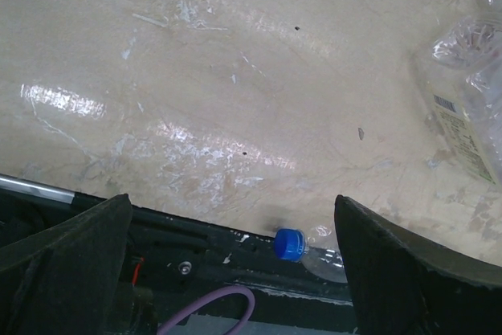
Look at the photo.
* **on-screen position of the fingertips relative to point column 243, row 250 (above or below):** above
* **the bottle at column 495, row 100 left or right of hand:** right
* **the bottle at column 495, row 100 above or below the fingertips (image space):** above
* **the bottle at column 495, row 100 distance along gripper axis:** 136 millimeters
